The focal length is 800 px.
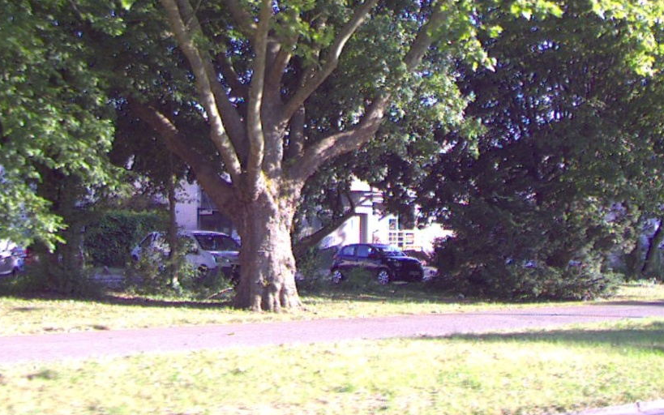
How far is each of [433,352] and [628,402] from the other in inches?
82.2

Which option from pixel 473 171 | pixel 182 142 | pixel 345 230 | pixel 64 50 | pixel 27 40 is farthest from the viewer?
pixel 345 230

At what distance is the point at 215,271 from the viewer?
20179 millimetres

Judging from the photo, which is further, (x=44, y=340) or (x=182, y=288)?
(x=182, y=288)

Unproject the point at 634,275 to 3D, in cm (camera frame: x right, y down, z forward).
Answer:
(1130, 248, 3186)

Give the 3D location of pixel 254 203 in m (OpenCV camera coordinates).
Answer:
(-1.72, -0.08, 17.32)

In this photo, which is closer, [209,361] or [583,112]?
[209,361]

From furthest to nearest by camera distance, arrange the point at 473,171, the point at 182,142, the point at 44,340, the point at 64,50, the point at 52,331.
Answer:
the point at 473,171, the point at 182,142, the point at 64,50, the point at 52,331, the point at 44,340

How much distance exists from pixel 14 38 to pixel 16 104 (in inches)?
60.3

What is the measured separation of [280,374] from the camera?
7535 mm

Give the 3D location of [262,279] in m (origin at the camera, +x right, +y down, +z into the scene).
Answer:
(-1.53, 1.49, 17.18)

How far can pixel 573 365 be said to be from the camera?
8934mm

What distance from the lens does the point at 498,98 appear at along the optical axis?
85.3 feet

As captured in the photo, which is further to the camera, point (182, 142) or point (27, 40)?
point (182, 142)

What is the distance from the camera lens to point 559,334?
36.8 ft

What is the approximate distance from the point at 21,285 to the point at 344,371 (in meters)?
11.8

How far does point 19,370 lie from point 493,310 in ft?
33.7

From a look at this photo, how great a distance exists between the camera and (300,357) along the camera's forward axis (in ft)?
27.4

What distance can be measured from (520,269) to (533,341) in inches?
506

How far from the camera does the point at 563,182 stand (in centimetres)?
2409

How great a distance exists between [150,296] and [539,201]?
1182 cm

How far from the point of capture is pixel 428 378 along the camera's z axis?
7896 mm

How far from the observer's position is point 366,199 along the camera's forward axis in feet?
167
